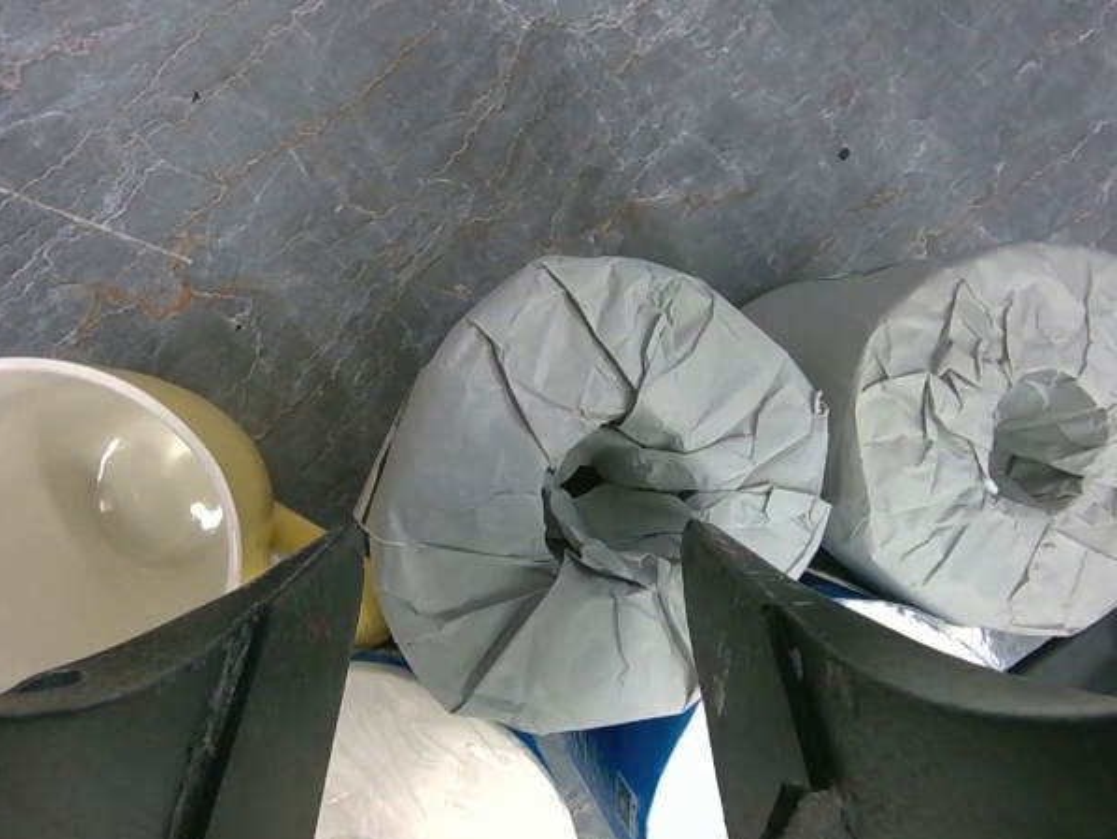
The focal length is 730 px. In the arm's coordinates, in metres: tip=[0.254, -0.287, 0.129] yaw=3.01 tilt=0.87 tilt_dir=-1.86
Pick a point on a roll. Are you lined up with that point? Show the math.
Roll: pixel (964, 374)
Spot straight below the gripper: (514, 537)
Gap right in the image: about 0.108 m
Gap up in the image: about 0.037 m
Image right, in the arm's axes = (cos(yaw), sin(yaw)) = (cos(3.01), sin(3.01)) = (-0.991, 0.131)
Image up, in the arm's axes = (-sin(yaw), cos(yaw)) = (-0.131, -0.991)
Move = gap right * image right + gap up * image up = 0.108 * (-0.991, 0.131) + 0.037 * (-0.131, -0.991) = (-0.112, -0.023) m
New position = tip + move = (0.254, -0.287) + (-0.112, -0.023) = (0.142, -0.310) m
Length of the move = sqrt((-0.112)^2 + (-0.023)^2) = 0.114 m
Lined up (within 0.02 m)? 0.114 >= 0.02, so no
